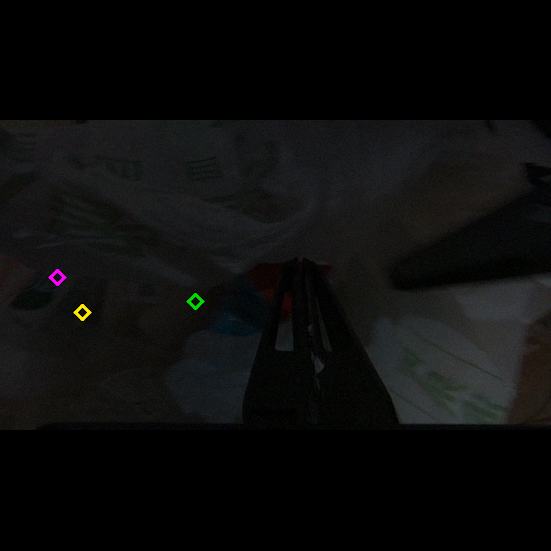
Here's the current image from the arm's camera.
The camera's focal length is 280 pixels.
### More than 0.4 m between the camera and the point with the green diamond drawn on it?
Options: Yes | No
No

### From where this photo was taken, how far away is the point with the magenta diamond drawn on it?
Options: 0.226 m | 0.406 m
0.226 m

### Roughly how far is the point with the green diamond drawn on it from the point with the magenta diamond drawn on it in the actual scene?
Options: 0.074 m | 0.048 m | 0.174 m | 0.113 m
0.113 m

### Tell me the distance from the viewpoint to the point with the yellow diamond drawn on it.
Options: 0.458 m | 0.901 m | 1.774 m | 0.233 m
0.233 m

